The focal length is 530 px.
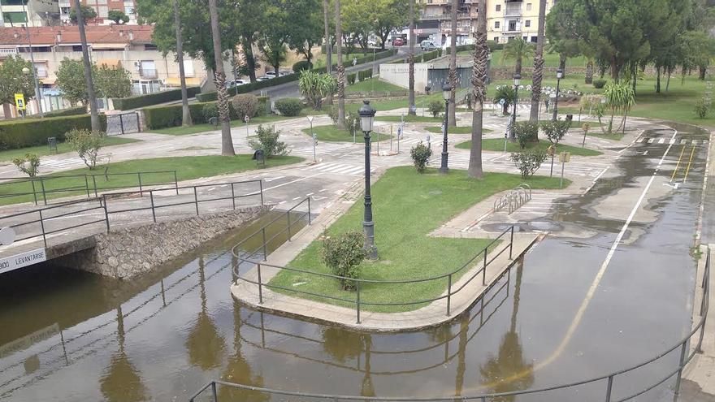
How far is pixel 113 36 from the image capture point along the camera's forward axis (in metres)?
77.8

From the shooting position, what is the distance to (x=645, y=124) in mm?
46906

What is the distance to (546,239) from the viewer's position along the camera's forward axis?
17.7 meters

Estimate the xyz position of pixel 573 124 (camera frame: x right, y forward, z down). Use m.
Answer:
(19.00, 46.56, -6.73)

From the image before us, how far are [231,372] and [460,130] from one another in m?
35.5

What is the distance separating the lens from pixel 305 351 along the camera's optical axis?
36.6ft

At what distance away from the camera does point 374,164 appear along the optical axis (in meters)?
31.4

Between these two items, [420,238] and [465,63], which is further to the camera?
[465,63]

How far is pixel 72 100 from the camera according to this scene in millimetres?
53781

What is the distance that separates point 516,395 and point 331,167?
2188 centimetres

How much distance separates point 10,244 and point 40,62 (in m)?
72.9

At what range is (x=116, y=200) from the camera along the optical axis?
21516 millimetres

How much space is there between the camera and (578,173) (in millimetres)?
28312

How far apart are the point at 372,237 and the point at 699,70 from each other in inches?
3314

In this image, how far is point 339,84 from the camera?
138 ft

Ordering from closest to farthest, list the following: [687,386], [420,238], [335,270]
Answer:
1. [687,386]
2. [335,270]
3. [420,238]

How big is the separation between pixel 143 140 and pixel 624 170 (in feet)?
108

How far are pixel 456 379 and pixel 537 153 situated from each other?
1769cm

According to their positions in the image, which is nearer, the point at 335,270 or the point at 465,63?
the point at 335,270

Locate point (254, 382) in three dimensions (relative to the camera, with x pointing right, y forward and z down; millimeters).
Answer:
(-1969, 10125, 3487)

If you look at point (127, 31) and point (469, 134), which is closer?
point (469, 134)

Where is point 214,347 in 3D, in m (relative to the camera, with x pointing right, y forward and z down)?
(-3.11, 11.45, 3.19)

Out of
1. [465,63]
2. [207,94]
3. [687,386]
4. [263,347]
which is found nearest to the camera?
[687,386]
